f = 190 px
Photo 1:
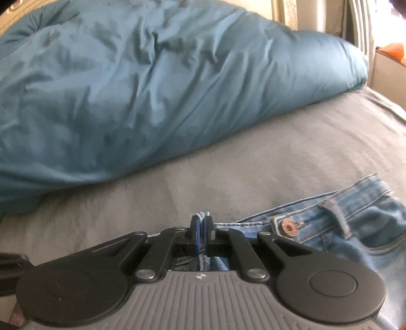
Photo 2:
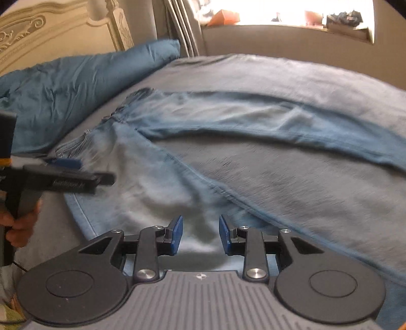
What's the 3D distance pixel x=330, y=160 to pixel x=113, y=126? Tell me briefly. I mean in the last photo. Approximately 0.439 metres.
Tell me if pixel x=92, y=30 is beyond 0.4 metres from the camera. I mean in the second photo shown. yes
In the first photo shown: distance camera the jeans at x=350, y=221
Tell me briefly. About 0.141 metres.
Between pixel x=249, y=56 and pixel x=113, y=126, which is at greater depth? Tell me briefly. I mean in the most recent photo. That would be pixel x=249, y=56.
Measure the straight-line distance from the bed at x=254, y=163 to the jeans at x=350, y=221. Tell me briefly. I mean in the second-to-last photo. Around 0.139 metres.
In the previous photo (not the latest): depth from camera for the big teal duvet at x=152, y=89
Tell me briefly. 0.223 metres.
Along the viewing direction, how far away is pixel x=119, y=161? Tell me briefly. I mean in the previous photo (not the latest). The depth is 0.239 metres.
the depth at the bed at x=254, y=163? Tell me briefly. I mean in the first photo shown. 0.236 metres or so.
